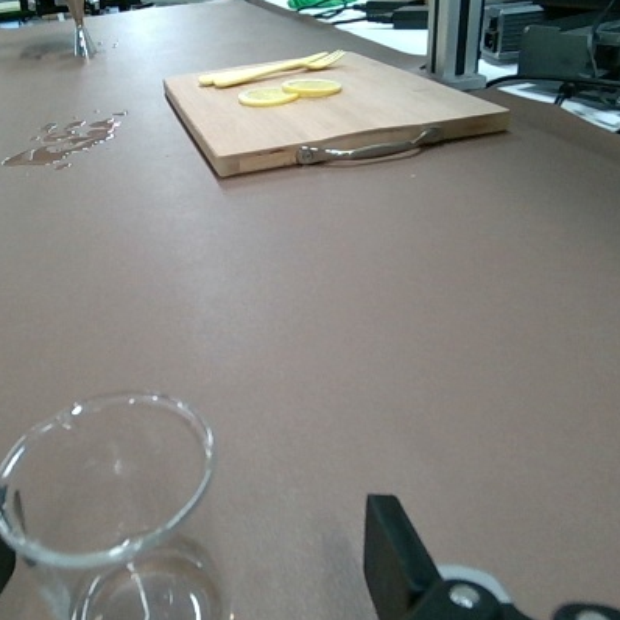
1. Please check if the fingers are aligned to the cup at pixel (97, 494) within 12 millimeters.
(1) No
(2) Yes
(1)
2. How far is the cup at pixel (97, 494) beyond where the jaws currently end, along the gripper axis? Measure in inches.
0.7 inches
